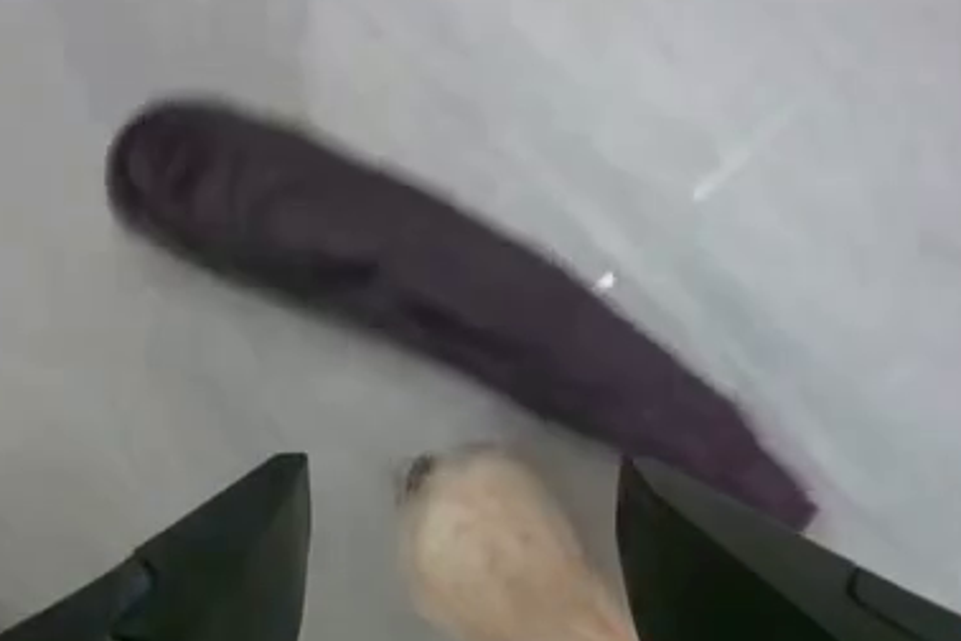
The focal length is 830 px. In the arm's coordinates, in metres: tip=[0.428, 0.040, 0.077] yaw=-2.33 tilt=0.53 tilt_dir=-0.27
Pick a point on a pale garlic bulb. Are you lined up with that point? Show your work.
Pale garlic bulb: pixel (507, 568)
Going straight down, the gripper lands at: (521, 467)
Gap right in the image ≈ -0.002 m
Gap up in the image ≈ -0.018 m
Image right, in the arm's axes = (cos(yaw), sin(yaw)) = (cos(-2.33), sin(-2.33)) = (-0.688, -0.725)
Image up, in the arm's axes = (-sin(yaw), cos(yaw)) = (0.725, -0.688)
Move = gap right * image right + gap up * image up = -0.002 * (-0.688, -0.725) + (-0.018) * (0.725, -0.688) = (-0.012, 0.014) m
Goal = tip + move = (0.428, 0.040) + (-0.012, 0.014) = (0.416, 0.054) m
Length of the move = sqrt((-0.012)^2 + 0.014^2) = 0.018 m
Lined up (within 0.02 m)? 0.018 < 0.02, so yes
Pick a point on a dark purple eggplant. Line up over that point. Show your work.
Dark purple eggplant: pixel (441, 301)
Going straight down, the gripper lands at: (521, 467)
Gap right in the image ≈ -0.015 m
Gap up in the image ≈ 0.033 m
Image right, in the arm's axes = (cos(yaw), sin(yaw)) = (cos(-2.33), sin(-2.33)) = (-0.688, -0.725)
Image up, in the arm's axes = (-sin(yaw), cos(yaw)) = (0.725, -0.688)
Move = gap right * image right + gap up * image up = -0.015 * (-0.688, -0.725) + 0.033 * (0.725, -0.688) = (0.034, -0.012) m
Goal = tip + move = (0.428, 0.040) + (0.034, -0.012) = (0.462, 0.028) m
Length of the move = sqrt(0.034^2 + (-0.012)^2) = 0.036 m
Lined up to begin with (within 0.02 m)? 0.036 >= 0.02, so no
